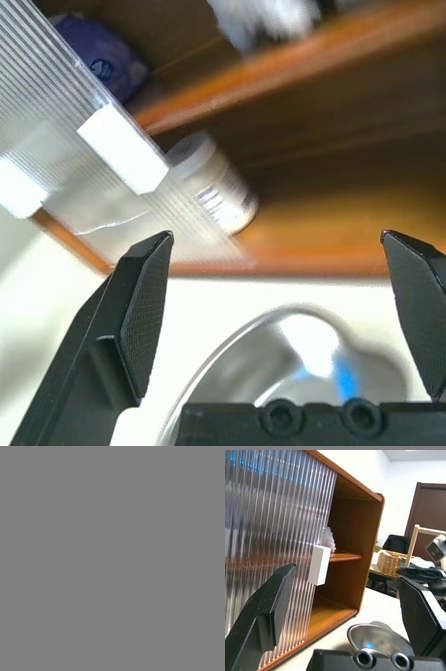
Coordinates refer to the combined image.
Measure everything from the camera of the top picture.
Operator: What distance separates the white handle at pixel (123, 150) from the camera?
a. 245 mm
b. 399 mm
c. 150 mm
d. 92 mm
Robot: a. 245 mm
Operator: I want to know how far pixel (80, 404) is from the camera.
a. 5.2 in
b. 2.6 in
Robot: b. 2.6 in
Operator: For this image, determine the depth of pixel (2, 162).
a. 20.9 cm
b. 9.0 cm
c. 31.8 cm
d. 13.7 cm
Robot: c. 31.8 cm
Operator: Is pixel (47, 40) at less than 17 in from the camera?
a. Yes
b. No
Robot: a. Yes
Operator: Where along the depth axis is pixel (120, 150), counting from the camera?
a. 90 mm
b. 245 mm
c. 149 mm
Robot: b. 245 mm
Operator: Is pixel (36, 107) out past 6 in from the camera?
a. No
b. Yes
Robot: b. Yes
